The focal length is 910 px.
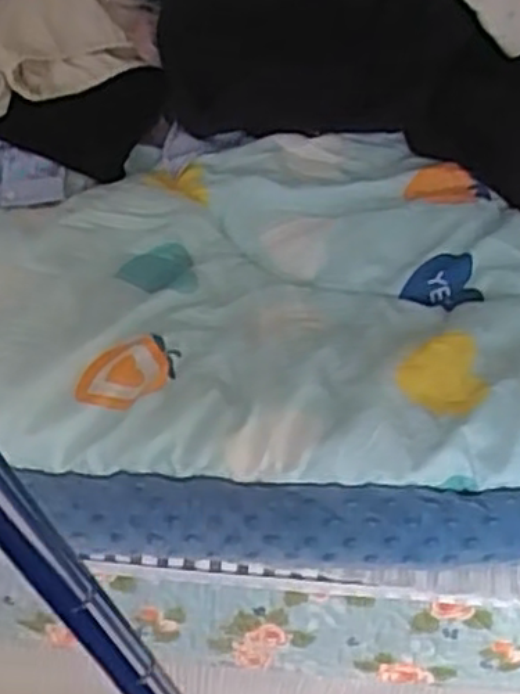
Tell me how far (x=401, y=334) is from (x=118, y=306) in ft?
0.828

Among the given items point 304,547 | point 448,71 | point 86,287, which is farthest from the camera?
point 448,71

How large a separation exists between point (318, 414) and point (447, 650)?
235mm

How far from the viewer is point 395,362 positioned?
786 mm

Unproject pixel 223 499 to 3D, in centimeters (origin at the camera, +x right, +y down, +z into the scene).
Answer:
(-2.9, 12.2, 73.0)

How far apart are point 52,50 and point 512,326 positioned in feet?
1.829

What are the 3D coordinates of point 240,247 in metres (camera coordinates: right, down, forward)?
(-0.020, -0.100, 0.911)

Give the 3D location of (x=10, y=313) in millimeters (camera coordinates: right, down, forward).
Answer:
(-220, -29, 791)

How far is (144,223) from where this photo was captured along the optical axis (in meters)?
0.895

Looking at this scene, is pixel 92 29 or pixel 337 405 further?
pixel 92 29

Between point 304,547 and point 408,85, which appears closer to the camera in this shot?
point 304,547

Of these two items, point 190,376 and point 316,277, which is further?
point 316,277

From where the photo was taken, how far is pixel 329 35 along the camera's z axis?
3.087 feet

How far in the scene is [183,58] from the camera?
0.972m

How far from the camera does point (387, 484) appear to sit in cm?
72.6

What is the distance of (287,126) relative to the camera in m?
0.968

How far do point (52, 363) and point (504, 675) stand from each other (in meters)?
0.477

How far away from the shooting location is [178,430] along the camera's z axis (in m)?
0.741

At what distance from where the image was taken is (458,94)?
0.946 meters

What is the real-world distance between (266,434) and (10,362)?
22.5 cm

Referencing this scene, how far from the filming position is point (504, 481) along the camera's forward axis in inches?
28.30

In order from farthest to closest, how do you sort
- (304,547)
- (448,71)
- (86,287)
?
(448,71)
(86,287)
(304,547)

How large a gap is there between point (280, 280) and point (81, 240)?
0.197 m
